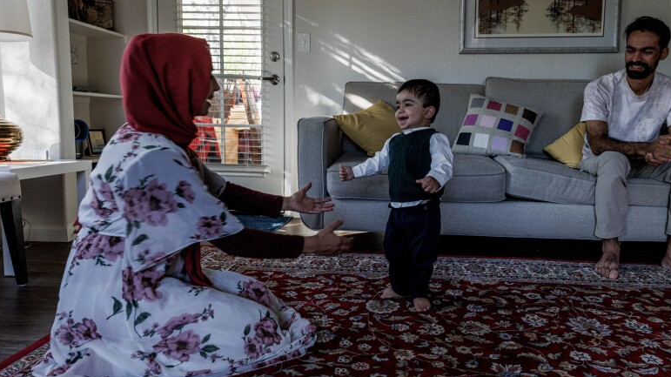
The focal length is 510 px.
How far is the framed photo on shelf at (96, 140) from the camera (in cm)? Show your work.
Endpoints: (96, 128), (96, 155)
Real size ≈ 17.7 cm
Size in pixels = 155 − 128 = 27 px
Distance from the camera = focal length × real size / size in pixels = 510 × 17.7 / 27 = 334.3 cm
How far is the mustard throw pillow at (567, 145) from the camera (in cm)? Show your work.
Endpoints: (578, 123), (578, 169)
Real size ≈ 25.0 cm
Size in pixels = 169 − 123 = 46 px
Distance from the camera = focal length × real size / size in pixels = 510 × 25.0 / 46 = 277.2 cm
